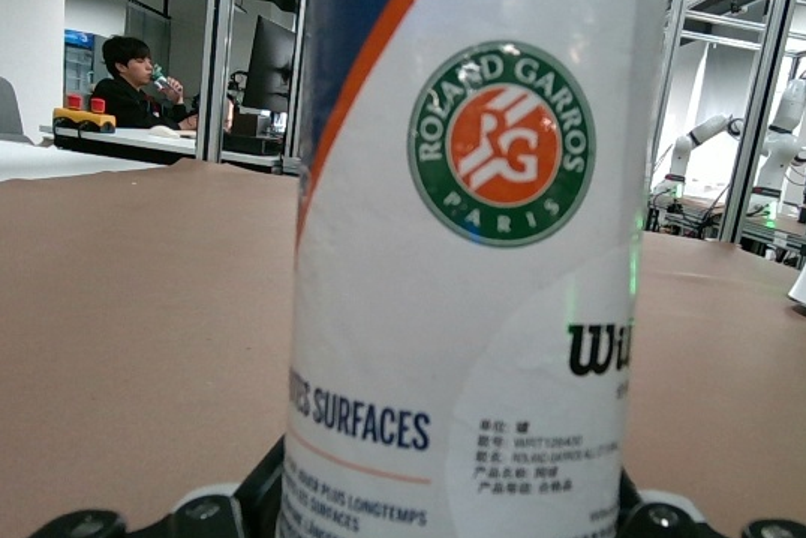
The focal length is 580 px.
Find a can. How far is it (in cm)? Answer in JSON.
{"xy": [484, 23], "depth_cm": 8.8}
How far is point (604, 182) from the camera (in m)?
0.10
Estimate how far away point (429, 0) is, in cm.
8.8
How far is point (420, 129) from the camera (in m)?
0.09
